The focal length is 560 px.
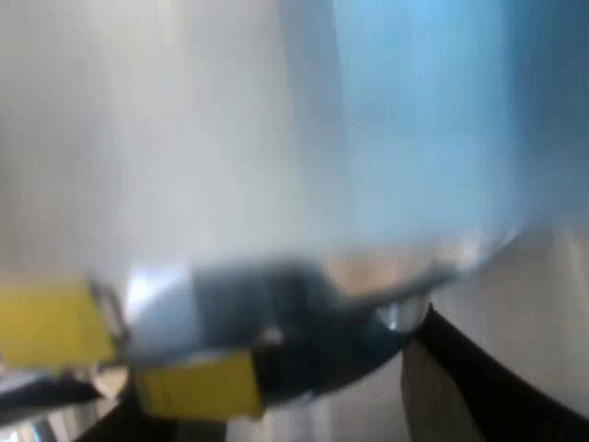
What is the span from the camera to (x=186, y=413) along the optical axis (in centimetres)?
8.8

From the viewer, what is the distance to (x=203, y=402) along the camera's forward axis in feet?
0.285
